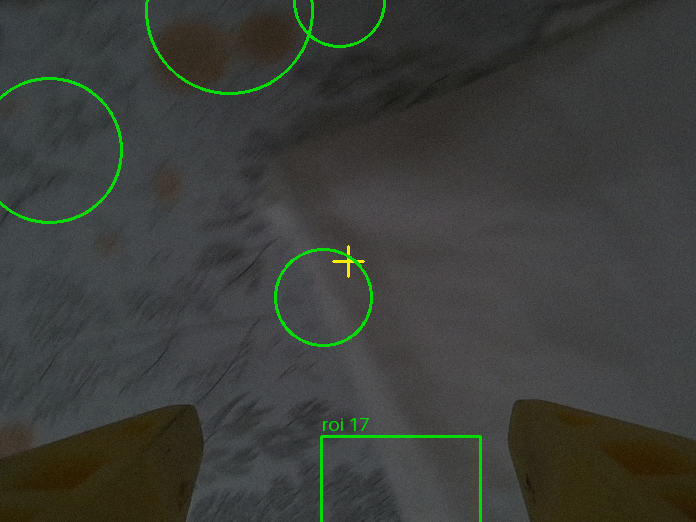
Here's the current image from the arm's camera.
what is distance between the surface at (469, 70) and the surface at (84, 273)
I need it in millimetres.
217
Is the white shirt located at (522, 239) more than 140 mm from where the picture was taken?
yes
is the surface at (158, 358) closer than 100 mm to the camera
no
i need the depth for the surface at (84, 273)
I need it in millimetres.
209
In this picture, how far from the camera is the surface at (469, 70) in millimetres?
211
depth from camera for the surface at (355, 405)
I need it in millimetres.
201
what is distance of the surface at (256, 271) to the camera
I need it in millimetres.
206
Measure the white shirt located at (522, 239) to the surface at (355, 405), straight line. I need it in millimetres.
113
